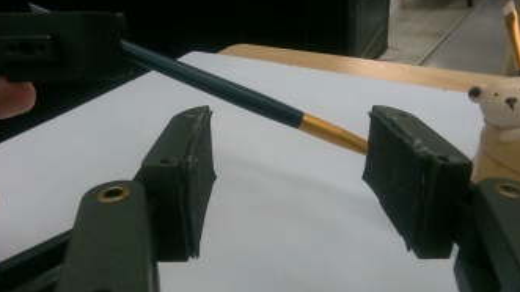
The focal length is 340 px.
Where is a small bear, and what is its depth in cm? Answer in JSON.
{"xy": [512, 99], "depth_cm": 15.9}
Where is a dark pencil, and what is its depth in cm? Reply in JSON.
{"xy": [197, 77], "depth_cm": 13.1}
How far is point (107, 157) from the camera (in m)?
0.343
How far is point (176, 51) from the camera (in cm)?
136.8
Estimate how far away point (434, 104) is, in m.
0.346
